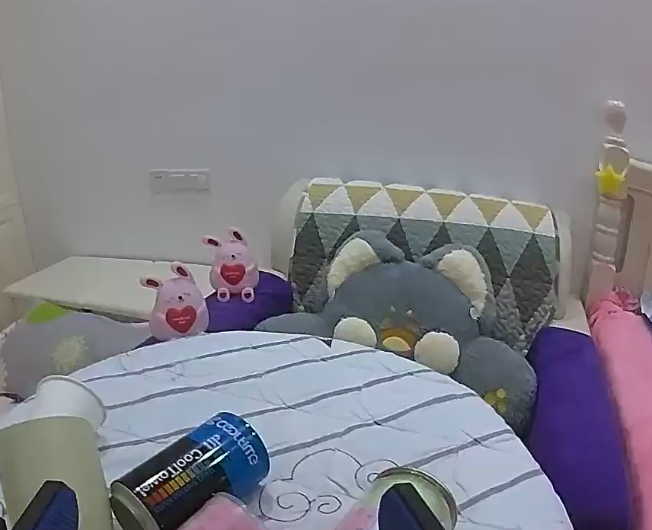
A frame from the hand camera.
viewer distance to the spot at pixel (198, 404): 0.4 m
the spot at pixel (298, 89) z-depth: 1.3 m
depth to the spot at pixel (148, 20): 1.4 m
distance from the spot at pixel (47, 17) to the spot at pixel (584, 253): 2.0 m
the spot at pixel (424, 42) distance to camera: 1.1 m
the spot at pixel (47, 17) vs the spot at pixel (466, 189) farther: the spot at pixel (47, 17)
